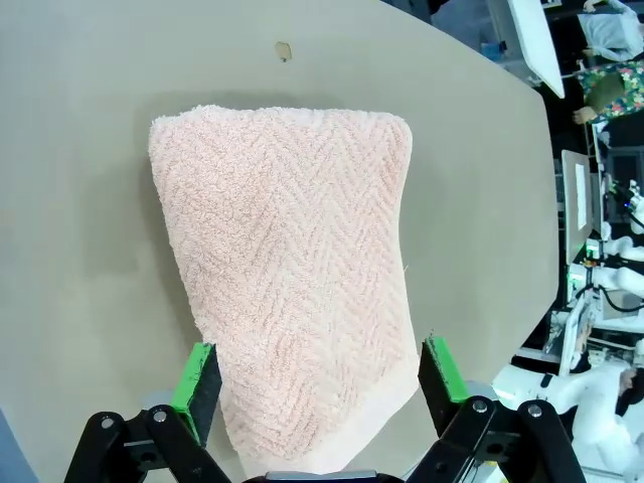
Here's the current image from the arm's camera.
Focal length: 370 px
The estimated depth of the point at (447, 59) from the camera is 18.0 inches.
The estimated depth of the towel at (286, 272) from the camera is 8.2 inches.
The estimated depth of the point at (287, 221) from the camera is 8.4 inches.
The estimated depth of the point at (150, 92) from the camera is 8.1 inches.
